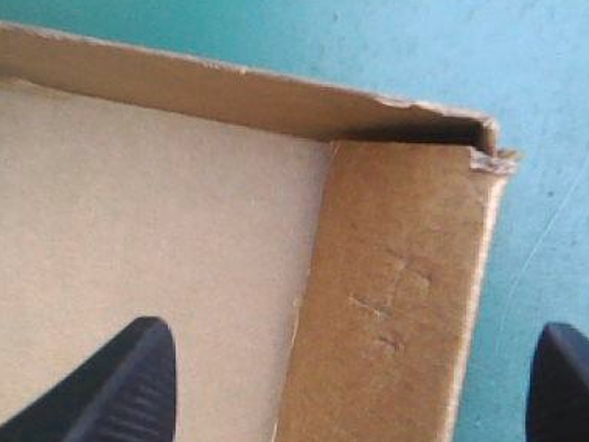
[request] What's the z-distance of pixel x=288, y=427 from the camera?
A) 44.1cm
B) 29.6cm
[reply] B
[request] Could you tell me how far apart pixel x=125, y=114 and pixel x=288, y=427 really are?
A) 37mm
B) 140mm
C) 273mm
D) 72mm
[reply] B
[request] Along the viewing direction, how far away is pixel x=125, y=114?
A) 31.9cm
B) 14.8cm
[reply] A
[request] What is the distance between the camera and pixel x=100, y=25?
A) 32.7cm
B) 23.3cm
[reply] A
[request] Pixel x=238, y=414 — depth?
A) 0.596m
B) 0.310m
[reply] B
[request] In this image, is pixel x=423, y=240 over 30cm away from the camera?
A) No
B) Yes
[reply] A
